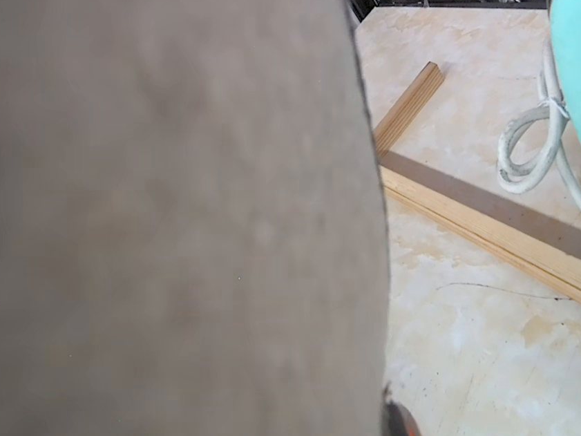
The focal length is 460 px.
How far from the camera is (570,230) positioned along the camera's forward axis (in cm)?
29.5

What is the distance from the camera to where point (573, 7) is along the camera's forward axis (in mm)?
180

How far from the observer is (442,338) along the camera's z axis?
0.32 m

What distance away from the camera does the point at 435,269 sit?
0.35 m

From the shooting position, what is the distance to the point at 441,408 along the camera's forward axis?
29.8 centimetres

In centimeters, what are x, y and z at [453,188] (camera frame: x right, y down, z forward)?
(14.2, -2.5, 38.4)

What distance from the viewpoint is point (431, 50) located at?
20.29 inches

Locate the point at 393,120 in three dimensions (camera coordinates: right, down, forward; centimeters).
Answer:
(10.8, -9.5, 46.3)

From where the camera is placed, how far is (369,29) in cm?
64.4

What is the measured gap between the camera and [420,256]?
0.37m

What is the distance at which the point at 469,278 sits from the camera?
33.0 cm
